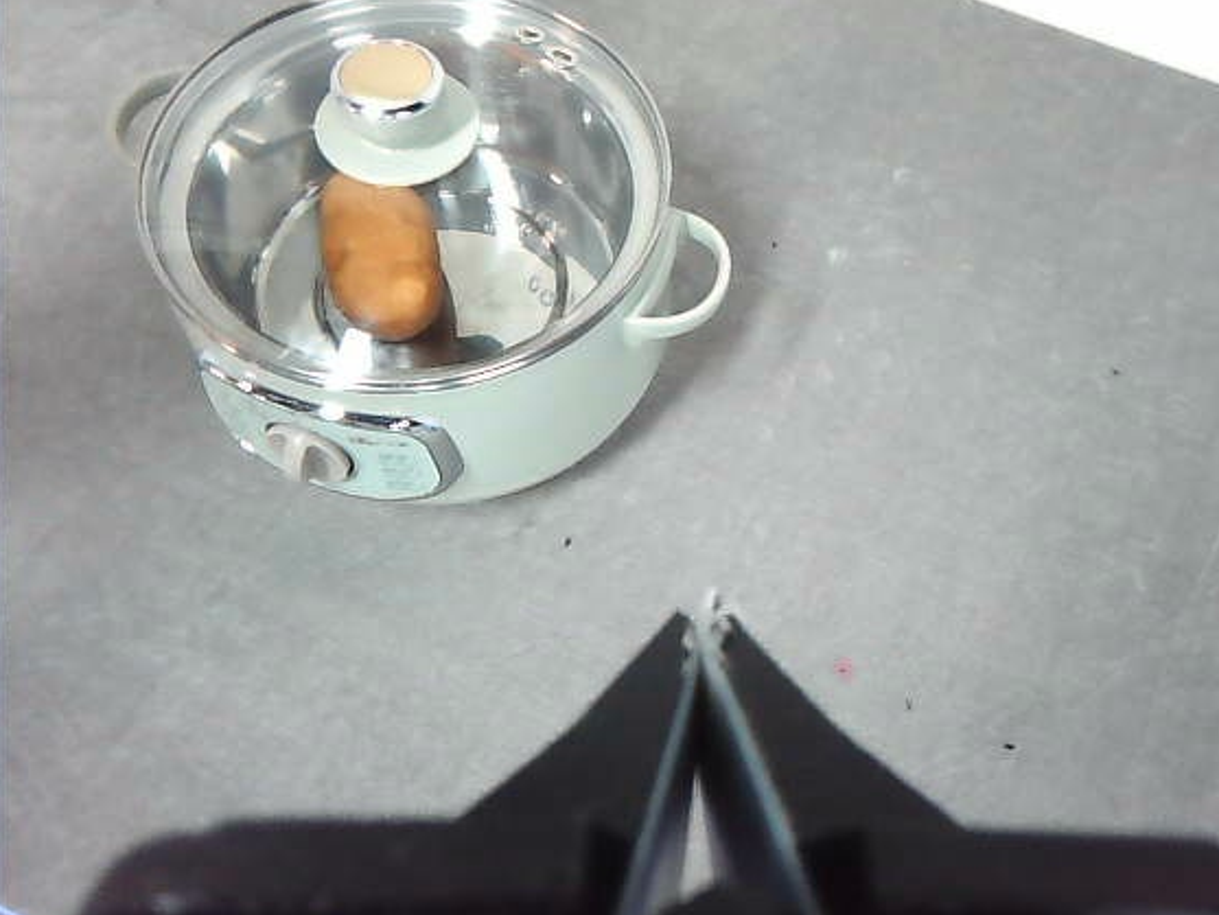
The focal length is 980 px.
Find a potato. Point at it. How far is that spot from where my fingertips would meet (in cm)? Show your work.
Where the fingertips would meet: at (719, 680), depth ~ 12.3 cm
Potato: at (381, 252), depth ~ 46.1 cm
Ahead = object depth - fingertip depth = 46.1 - 12.3 = 33.8 cm
Right of the fingertips ~ -15.5 cm
Down from the fingertips ~ -11.9 cm
Total distance = sqrt(ahead**2 + right**2 + down**2) = sqrt(33.8**2 + (-15.5)**2 + (-11.9)**2) = 39.0 cm
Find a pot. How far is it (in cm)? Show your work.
Position in the image: (517, 436)
Edge pixels: (301, 3), (550, 478)
Size in the image = sqrt((550 - 301)**2 + (478 - 3)**2) = 536 px
Real size ~ 24.9 cm
Depth = focal length * real size / size in the image = 980 * 24.9 / 536 = 45.5 cm
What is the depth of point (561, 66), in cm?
49.2
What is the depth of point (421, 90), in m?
0.427
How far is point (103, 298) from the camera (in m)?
0.570
